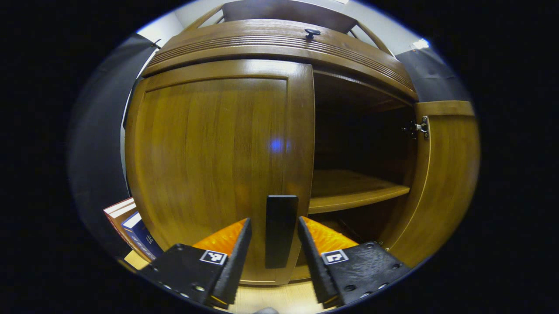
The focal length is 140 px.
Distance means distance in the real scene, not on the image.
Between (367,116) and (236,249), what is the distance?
0.479 metres

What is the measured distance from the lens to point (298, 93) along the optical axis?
5.42 inches

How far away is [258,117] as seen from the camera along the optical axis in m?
0.137

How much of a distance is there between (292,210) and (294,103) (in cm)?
12.7

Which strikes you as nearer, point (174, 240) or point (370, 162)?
point (174, 240)

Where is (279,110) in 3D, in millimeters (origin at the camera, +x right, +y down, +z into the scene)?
(3, -57, 138)

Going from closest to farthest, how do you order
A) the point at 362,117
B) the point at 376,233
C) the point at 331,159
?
the point at 376,233
the point at 362,117
the point at 331,159

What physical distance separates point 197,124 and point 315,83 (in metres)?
0.189

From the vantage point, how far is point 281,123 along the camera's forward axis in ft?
0.460

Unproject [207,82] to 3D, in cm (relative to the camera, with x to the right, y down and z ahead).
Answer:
(-8.0, -10.0, 12.4)

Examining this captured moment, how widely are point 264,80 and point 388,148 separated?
34.1 cm

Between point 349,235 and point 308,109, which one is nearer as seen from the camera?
point 308,109

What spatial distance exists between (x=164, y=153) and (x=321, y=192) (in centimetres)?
24.0

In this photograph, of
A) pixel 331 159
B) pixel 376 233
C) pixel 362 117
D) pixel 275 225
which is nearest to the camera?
pixel 275 225

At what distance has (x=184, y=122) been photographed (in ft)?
0.418

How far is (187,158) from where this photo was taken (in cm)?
13.3

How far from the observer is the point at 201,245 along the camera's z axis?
0.073 metres

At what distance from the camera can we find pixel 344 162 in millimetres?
501

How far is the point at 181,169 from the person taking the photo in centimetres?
13.3

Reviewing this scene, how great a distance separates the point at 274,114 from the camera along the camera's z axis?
0.454ft

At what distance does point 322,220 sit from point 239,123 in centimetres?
55.8

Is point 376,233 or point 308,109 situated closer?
point 308,109

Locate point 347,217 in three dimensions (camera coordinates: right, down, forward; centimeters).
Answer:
(27.2, 25.6, 44.2)
